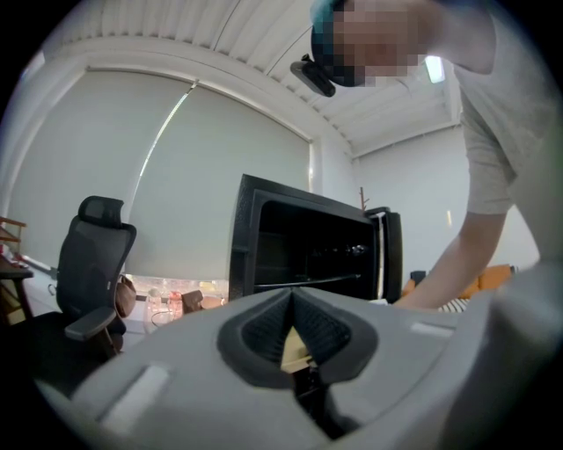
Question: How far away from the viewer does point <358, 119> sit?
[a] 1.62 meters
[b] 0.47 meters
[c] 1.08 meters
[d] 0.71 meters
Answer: a

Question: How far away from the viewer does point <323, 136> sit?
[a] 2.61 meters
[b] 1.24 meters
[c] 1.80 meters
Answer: c

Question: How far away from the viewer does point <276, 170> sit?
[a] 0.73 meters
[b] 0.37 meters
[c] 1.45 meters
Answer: c

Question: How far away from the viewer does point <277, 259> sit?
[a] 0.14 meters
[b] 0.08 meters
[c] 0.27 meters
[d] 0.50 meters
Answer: d

